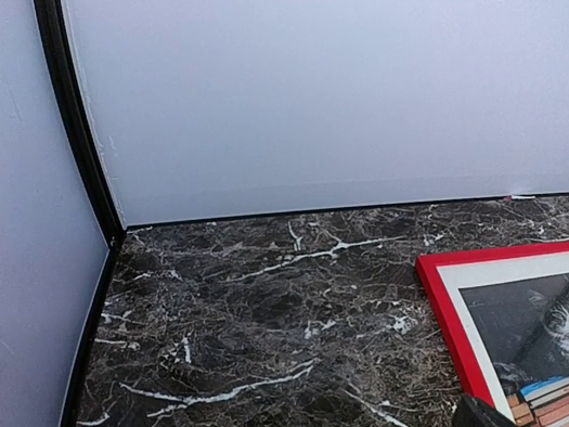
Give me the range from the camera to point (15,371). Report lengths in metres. 0.307
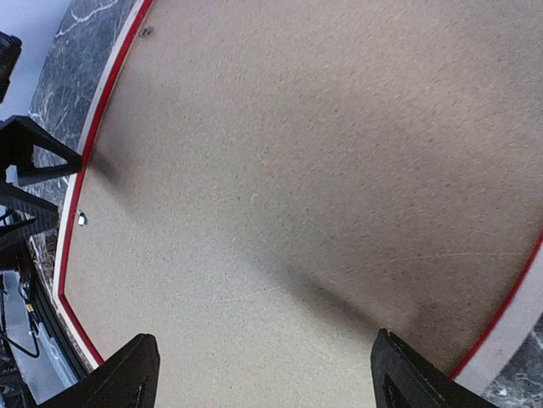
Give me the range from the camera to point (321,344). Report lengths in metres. 0.120
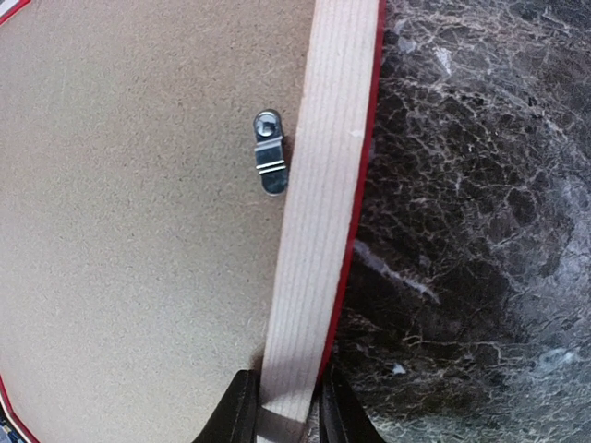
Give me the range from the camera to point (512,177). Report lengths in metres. 0.073
